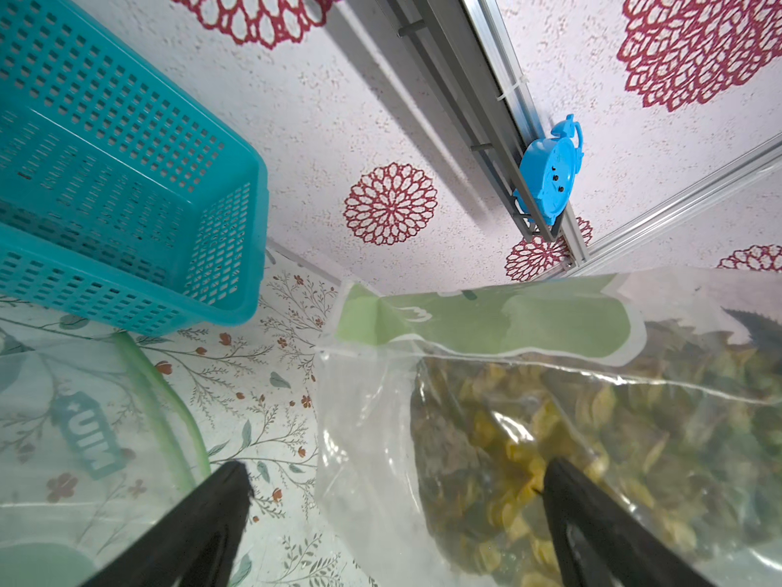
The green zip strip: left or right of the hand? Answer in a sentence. Relative to the end effector, the green zip strip falls on the left.
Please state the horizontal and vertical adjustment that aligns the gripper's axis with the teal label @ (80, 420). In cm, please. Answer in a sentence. The in-plane displacement from the gripper axis to the teal label @ (80, 420) amounts to 24 centimetres left and 10 centimetres down.
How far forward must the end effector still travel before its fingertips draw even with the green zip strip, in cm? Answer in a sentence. Depth-wise, along the approach, the green zip strip lies in front of the fingers by 16 centimetres.
